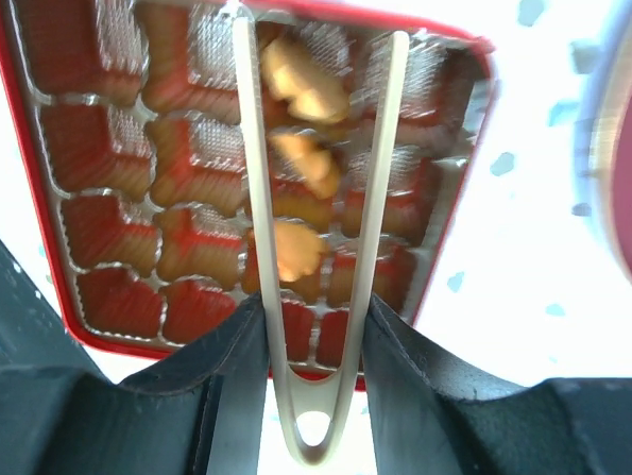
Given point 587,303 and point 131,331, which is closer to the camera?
point 131,331

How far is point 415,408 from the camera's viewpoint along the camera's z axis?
0.225 ft

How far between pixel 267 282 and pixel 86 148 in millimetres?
134

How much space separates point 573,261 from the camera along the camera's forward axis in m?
0.244

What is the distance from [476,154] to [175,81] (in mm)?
129

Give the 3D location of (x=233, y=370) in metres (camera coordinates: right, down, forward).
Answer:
(-0.016, 0.026, 0.081)

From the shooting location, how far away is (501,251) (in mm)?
244

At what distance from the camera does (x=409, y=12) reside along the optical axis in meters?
0.186

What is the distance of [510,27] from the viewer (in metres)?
0.186

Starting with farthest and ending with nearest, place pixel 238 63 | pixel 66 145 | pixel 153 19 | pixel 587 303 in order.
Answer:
pixel 587 303
pixel 66 145
pixel 153 19
pixel 238 63

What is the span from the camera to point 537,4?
0.593ft

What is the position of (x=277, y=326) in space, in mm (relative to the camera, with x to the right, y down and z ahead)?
(-12, 28, 128)

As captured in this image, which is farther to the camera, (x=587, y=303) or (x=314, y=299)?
(x=587, y=303)

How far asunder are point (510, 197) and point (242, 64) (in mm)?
173

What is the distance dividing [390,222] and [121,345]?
0.535 ft

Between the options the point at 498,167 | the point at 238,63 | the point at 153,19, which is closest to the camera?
the point at 238,63

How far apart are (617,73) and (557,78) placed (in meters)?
0.026

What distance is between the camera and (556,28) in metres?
0.184

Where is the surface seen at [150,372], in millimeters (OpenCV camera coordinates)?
(-31, 25, 77)

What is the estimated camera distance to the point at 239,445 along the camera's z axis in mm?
87

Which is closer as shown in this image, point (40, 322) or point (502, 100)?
point (502, 100)

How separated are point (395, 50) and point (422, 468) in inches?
3.72

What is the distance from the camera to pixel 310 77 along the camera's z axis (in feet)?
0.549
